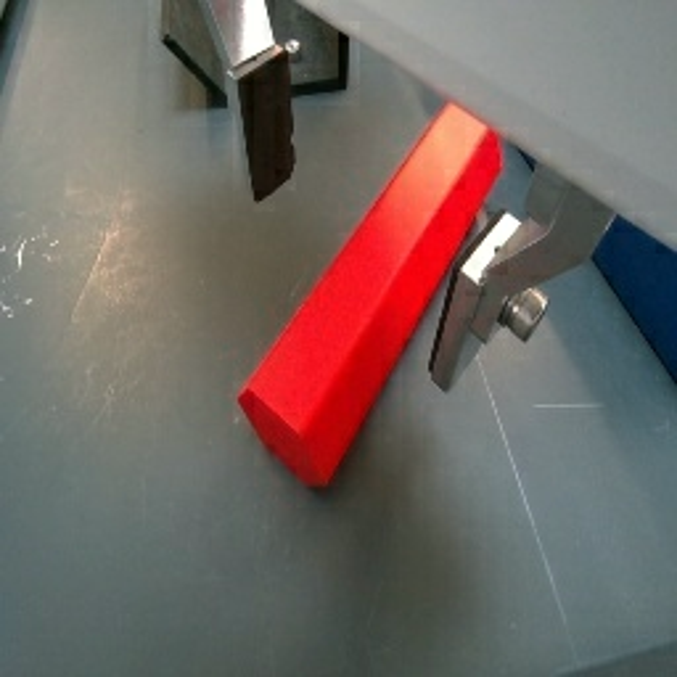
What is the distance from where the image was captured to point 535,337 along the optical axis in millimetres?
186

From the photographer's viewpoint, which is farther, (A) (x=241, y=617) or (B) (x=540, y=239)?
(A) (x=241, y=617)

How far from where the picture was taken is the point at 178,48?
22.7cm

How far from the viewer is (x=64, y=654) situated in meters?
0.134

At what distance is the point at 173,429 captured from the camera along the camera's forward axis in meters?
0.166

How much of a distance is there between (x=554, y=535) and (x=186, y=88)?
0.271 m

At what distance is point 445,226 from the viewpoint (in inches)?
6.86

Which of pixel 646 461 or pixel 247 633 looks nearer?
pixel 247 633

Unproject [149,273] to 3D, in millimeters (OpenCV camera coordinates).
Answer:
(-88, -24, 200)

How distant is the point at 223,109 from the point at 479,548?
228mm

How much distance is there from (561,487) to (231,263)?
16.1cm

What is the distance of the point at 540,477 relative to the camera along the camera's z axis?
0.521 ft

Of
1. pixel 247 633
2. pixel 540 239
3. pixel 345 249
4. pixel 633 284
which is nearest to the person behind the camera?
pixel 540 239

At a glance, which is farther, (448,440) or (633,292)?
(633,292)

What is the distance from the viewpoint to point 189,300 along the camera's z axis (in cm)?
19.4

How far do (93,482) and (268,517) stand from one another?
0.225ft

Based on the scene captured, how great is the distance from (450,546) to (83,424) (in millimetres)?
149

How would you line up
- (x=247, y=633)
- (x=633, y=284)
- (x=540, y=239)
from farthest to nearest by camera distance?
(x=633, y=284), (x=247, y=633), (x=540, y=239)

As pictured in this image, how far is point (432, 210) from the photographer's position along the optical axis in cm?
16.9

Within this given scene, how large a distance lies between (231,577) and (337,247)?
12.2cm

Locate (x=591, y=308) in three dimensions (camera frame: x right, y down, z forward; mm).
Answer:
(123, -11, 193)

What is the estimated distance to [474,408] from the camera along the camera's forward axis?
6.73 inches

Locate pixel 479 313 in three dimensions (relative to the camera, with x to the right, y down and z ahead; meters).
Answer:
(0.043, -0.005, 0.118)
